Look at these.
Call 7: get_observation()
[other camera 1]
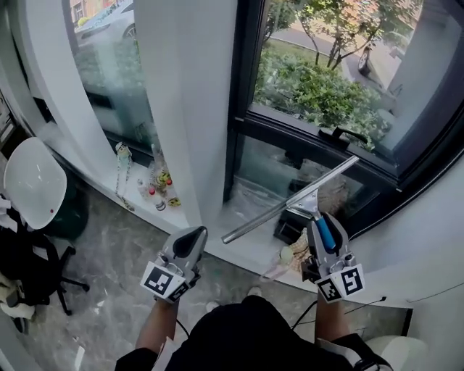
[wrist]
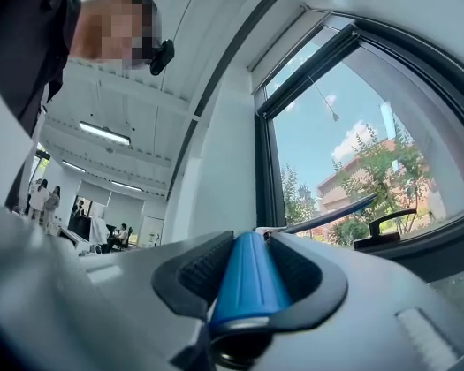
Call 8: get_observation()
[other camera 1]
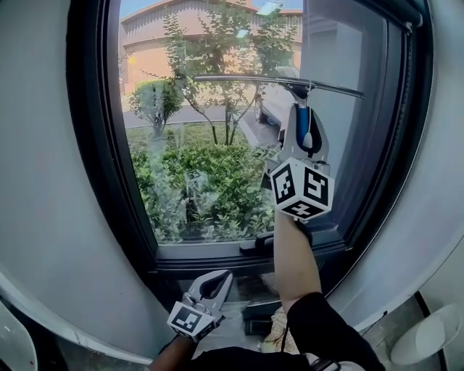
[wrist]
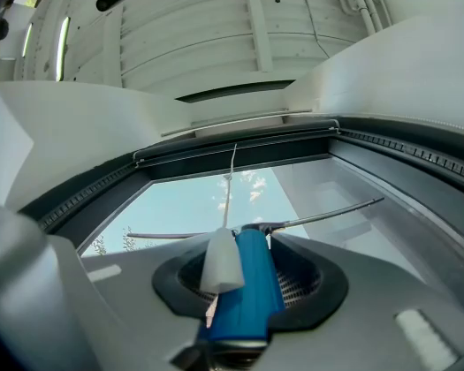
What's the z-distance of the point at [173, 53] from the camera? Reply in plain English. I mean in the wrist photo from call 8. The camera is 96.7 cm from the point at [173, 53].
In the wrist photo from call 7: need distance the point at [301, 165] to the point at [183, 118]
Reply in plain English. I'd say 207.7 cm.
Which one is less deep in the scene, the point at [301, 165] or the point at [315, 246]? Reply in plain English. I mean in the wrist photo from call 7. The point at [315, 246] is the nearer one.
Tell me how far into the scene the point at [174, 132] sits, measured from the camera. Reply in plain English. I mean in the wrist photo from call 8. 60.2 cm from the camera.
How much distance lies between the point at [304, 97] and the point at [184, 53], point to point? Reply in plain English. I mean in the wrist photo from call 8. 131.8 cm or so.
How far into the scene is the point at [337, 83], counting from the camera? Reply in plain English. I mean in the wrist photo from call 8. It's roughly 29.3 cm from the lens.
